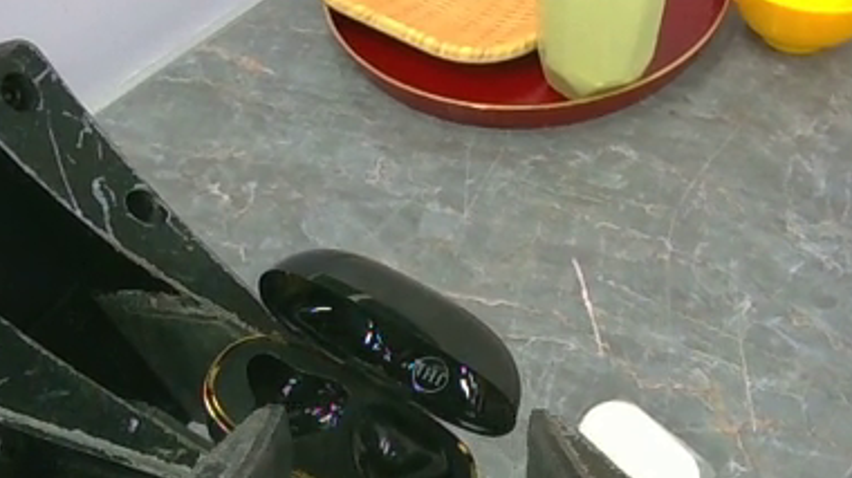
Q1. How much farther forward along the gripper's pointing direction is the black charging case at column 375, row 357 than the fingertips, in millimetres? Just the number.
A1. 18

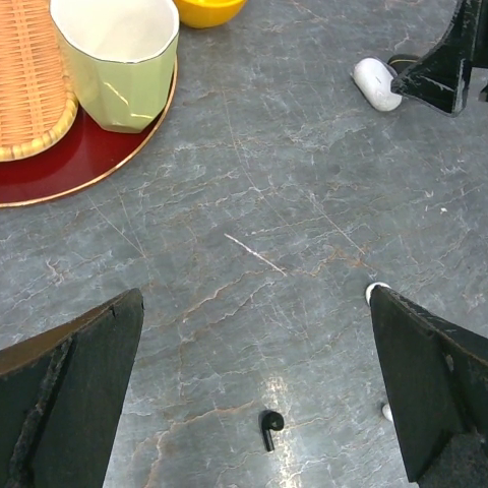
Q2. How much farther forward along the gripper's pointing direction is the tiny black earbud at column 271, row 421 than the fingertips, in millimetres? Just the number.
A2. 16

